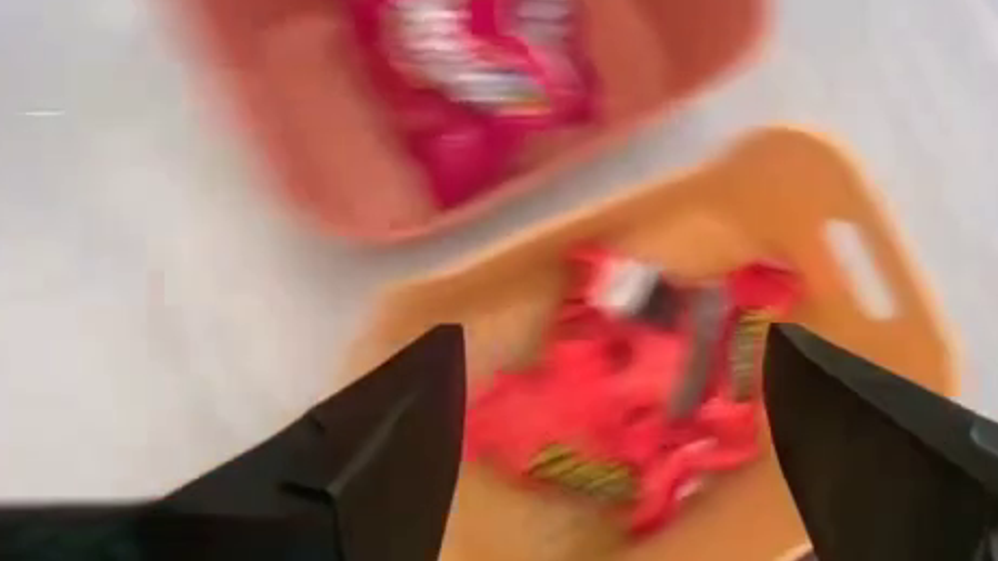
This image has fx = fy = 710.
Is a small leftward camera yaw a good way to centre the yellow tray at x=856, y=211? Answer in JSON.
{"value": "no"}
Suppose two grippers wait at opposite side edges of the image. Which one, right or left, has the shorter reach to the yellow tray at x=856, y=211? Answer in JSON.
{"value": "right"}
